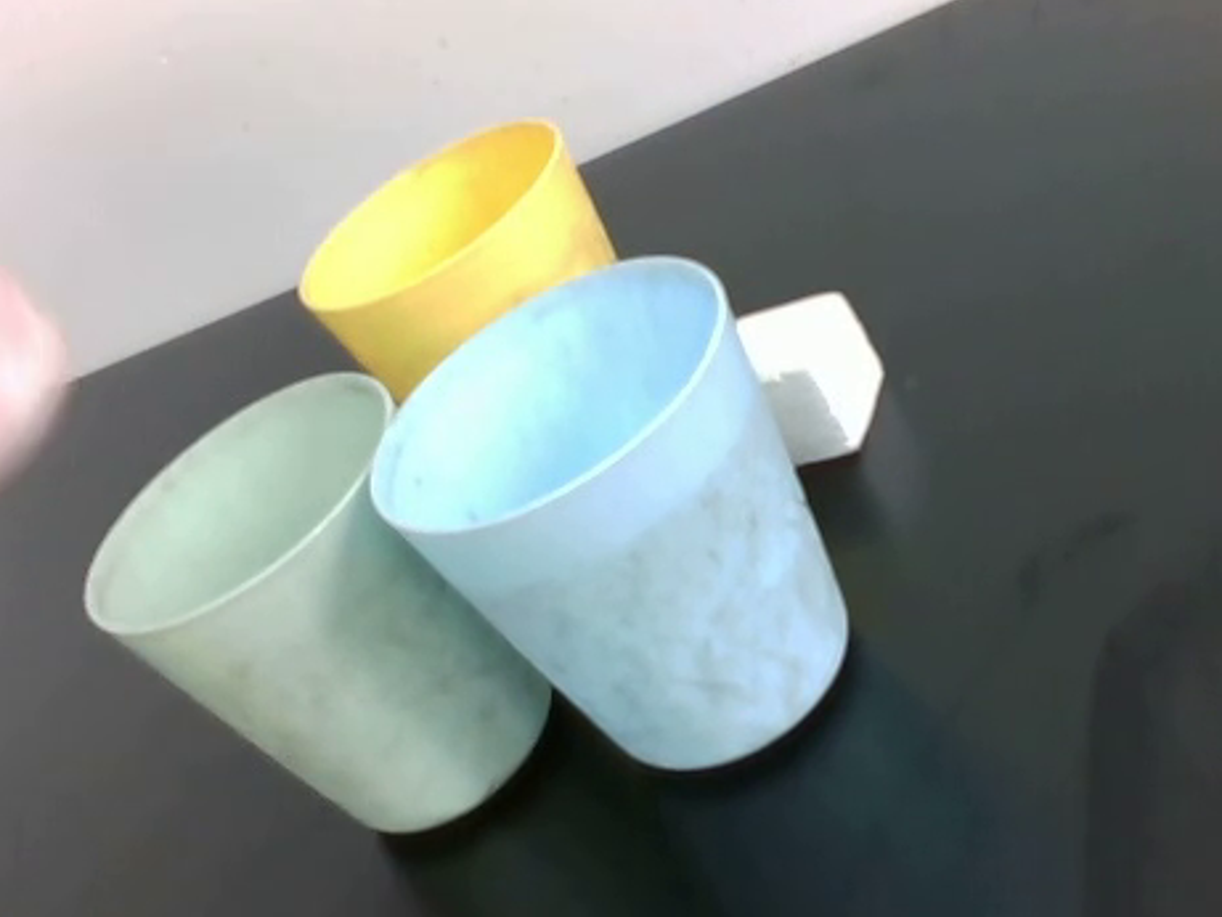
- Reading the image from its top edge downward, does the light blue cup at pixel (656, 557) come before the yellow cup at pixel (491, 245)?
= no
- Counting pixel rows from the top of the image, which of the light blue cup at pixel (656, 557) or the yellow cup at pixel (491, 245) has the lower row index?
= the yellow cup
